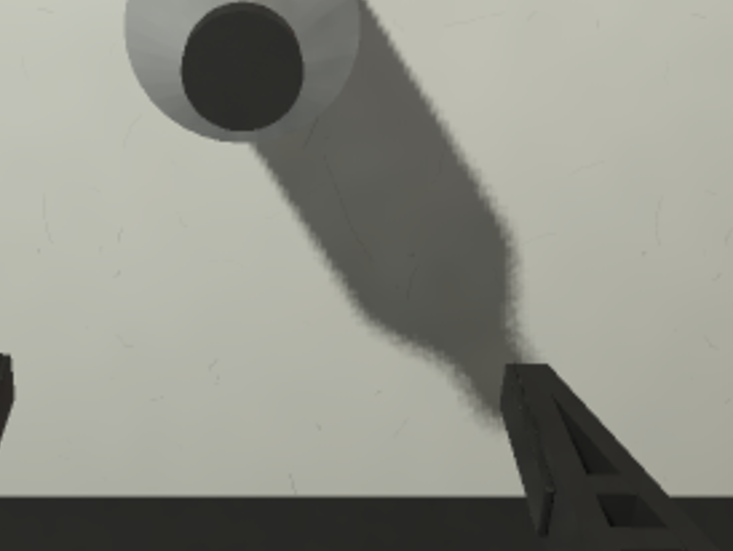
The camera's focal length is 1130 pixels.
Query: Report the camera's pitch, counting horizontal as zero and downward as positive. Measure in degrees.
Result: 66°.
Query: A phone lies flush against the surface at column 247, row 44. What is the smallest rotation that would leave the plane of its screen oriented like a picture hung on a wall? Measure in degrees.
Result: 90°.
